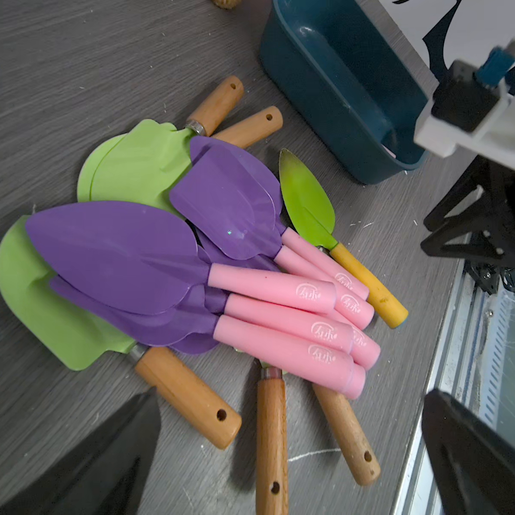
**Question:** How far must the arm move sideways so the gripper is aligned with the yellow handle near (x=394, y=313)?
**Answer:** 109 mm right.

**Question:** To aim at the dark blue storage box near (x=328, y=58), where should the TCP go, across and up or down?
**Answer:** 62 mm right; 129 mm up.

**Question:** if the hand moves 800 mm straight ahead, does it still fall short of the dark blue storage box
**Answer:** No.

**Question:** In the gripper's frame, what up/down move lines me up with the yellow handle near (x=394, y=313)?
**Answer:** 98 mm down.

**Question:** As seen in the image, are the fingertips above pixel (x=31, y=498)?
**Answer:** Yes.

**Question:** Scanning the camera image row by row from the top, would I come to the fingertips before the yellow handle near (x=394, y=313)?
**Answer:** No.

